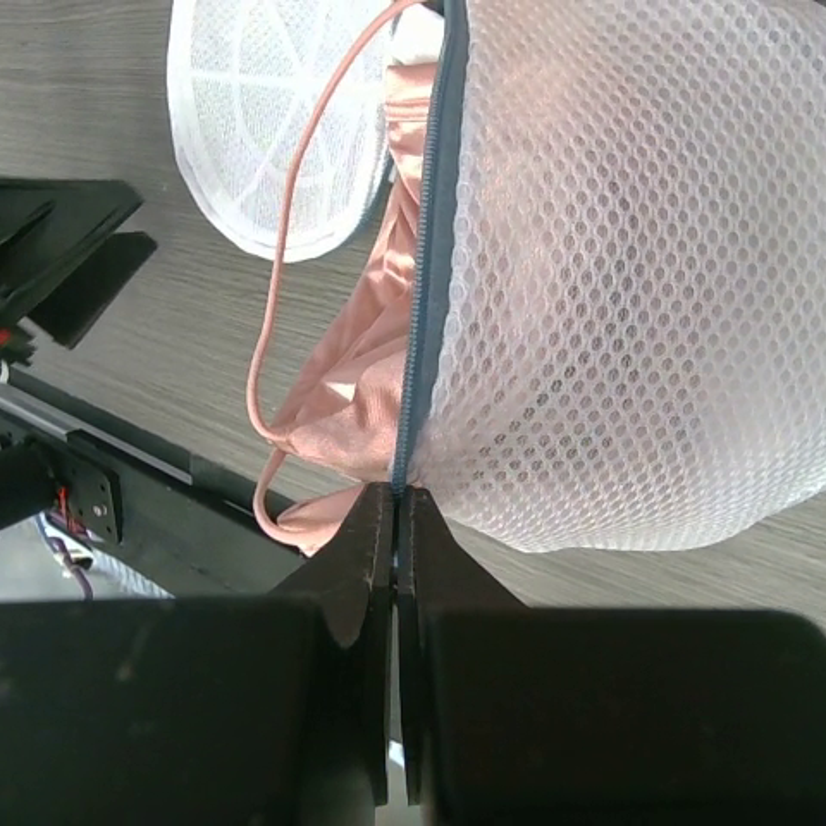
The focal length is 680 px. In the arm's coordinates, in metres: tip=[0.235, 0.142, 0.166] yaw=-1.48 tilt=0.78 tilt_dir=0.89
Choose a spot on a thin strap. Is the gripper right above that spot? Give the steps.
Thin strap: at (269, 308)
Going straight down, the gripper lands at: (629, 346)
Gap right in the picture ≈ -0.185 m
Gap up in the picture ≈ -0.006 m, after correcting for the viewing angle (in raw pixels, the point is above the landing spot)
Picture right, in the arm's axes = (cos(yaw), sin(yaw)) = (cos(-1.48), sin(-1.48)) = (0.091, -0.996)
Picture up, in the arm's axes = (-sin(yaw), cos(yaw)) = (0.996, 0.091)
Move = gap right × picture right + gap up × picture up = -0.185 × (0.091, -0.996) + (-0.006) × (0.996, 0.091) = (-0.023, 0.184) m
Goal = tip + move = (0.235, 0.142) + (-0.023, 0.184) = (0.212, 0.326) m
Length of the move = √((-0.023)² + 0.184²) = 0.185 m
Lined up (within 0.02 m)? 0.185 ≥ 0.02, so no
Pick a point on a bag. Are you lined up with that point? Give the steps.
Bag: at (675, 319)
Going straight down, the gripper lands at: (629, 346)
Gap right in the picture ≈ 0.044 m
Gap up in the picture ≈ 0.038 m
Picture right, in the arm's axes = (cos(yaw), sin(yaw)) = (cos(-1.48), sin(-1.48)) = (0.091, -0.996)
Picture up, in the arm's axes = (-sin(yaw), cos(yaw)) = (0.996, 0.091)
Move = gap right × picture right + gap up × picture up = 0.044 × (0.091, -0.996) + 0.038 × (0.996, 0.091) = (0.042, -0.040) m
Goal = tip + move = (0.235, 0.142) + (0.042, -0.040) = (0.277, 0.102) m
Length of the move = √(0.042² + (-0.040)²) = 0.058 m
Lined up (within 0.02 m)? 0.058 ≥ 0.02, so no
